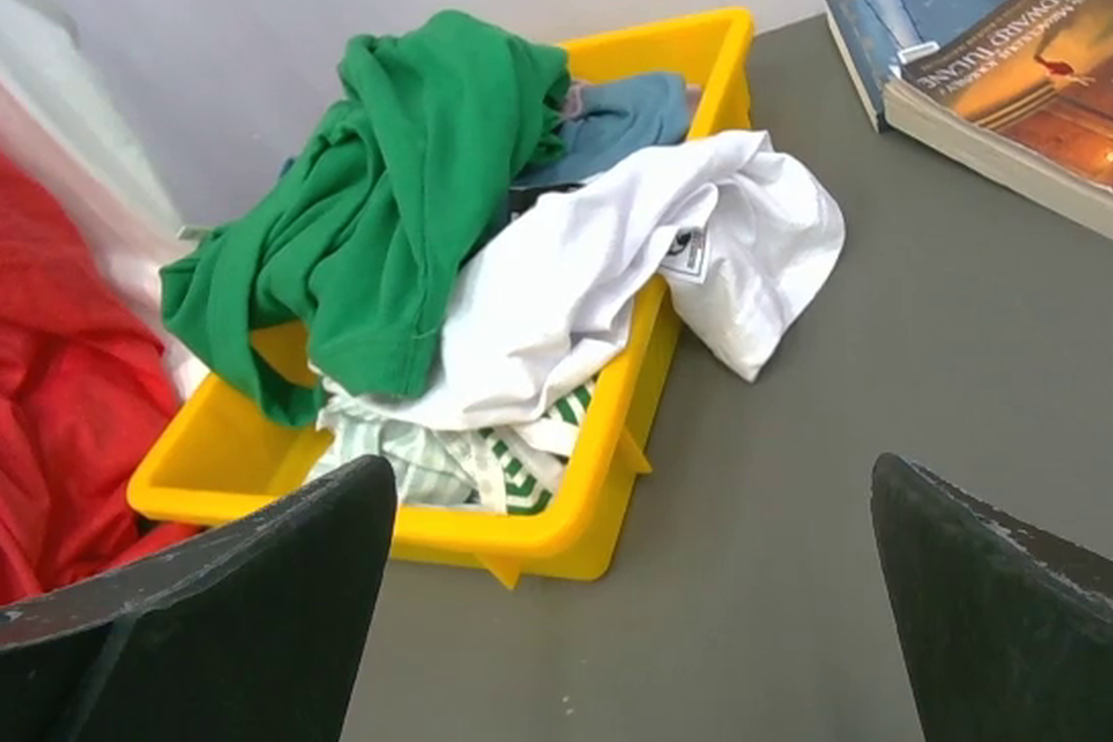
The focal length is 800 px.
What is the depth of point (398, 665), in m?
0.336
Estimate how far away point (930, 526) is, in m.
0.119
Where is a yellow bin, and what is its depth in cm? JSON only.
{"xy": [219, 463], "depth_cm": 40.9}
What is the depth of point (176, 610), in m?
0.080
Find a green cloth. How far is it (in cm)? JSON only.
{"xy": [355, 245], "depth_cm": 34.9}
